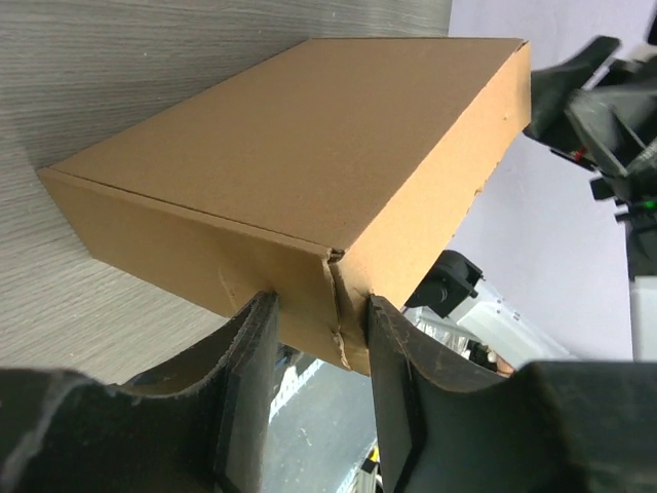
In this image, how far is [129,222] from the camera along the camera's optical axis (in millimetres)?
177

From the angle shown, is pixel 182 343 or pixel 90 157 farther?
pixel 182 343

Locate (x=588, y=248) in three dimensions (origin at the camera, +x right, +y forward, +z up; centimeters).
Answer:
(47.2, 72.8, 0.1)

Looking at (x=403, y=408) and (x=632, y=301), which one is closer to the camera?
(x=403, y=408)

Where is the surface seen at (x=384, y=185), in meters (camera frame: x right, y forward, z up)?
(0.019, 0.143, 0.022)

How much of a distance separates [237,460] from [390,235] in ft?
0.292

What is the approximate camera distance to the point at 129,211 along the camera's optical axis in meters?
0.170

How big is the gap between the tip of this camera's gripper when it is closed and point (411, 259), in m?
0.040

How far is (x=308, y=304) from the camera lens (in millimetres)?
137

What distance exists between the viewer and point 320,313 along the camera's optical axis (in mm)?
137

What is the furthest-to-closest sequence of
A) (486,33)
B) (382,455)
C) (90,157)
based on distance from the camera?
(486,33), (90,157), (382,455)

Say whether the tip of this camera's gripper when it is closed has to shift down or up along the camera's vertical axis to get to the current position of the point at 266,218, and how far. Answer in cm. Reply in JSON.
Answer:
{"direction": "up", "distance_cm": 2.8}

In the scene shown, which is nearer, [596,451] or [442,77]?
[596,451]

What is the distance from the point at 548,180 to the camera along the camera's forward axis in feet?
2.382

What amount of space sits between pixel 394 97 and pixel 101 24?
0.162 metres

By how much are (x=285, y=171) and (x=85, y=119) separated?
13.6 cm

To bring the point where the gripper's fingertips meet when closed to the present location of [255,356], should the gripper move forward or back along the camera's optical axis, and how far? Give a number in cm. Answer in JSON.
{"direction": "back", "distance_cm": 5.9}

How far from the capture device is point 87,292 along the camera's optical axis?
24.3cm

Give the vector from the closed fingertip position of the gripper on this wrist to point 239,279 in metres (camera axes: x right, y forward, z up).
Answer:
(-0.031, 0.005, 0.006)

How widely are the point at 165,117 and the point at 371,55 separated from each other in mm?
140

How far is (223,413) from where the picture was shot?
63mm

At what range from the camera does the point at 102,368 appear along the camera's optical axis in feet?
0.866

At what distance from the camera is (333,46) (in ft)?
1.023

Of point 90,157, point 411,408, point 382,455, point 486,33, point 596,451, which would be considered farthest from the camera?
point 486,33

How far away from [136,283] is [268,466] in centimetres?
32.9

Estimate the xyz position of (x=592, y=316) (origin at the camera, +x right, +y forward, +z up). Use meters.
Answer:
(0.506, 0.767, -0.131)

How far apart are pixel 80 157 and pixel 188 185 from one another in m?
0.092
